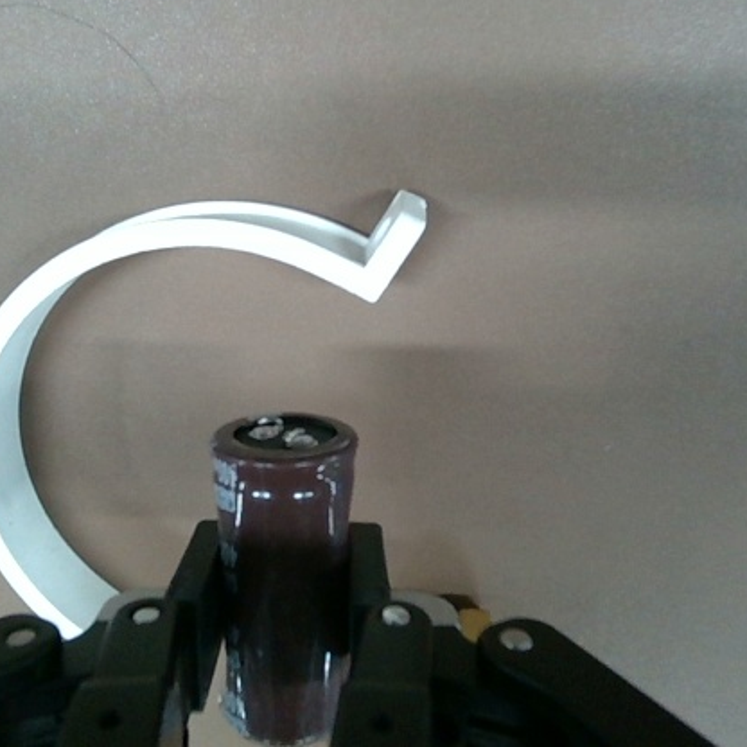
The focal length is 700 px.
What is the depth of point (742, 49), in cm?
18.0
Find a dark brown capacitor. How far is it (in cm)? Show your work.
Pixel: (282, 548)
Endpoints: (225, 579), (347, 579)
Apparent size = 347 - 225 = 122 px
Physical size ≈ 2.4 cm
Depth = focal length × physical size / apparent size = 700 × 2.4 / 122 = 13.8 cm
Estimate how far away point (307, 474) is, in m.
0.128
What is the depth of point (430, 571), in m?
0.238
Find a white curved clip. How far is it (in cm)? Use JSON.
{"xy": [20, 352], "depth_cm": 21.4}
